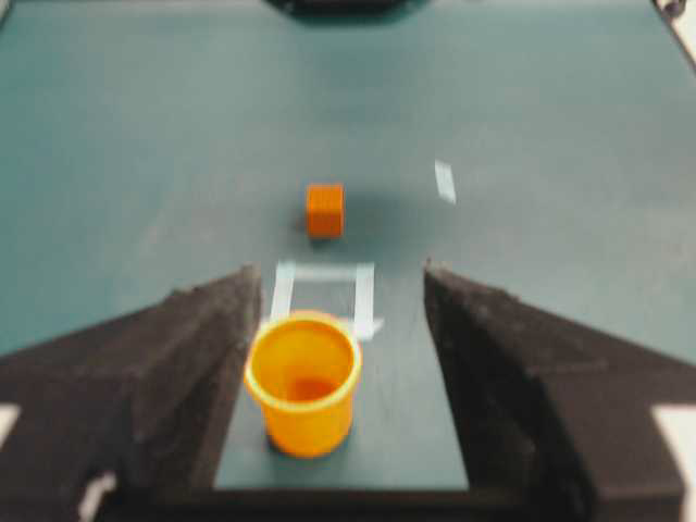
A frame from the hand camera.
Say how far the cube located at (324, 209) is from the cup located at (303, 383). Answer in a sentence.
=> The cup located at (303, 383) lies at a distance from the cube located at (324, 209) of about 5.7 inches.
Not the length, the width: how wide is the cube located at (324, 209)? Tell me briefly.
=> The cube located at (324, 209) has a width of 1.1 inches.
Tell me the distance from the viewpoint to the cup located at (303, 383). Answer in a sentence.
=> From the viewpoint of this photo, the cup located at (303, 383) is 15.2 inches away.
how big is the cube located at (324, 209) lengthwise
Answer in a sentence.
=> The maximum extent of the cube located at (324, 209) is roughly 1.6 inches.
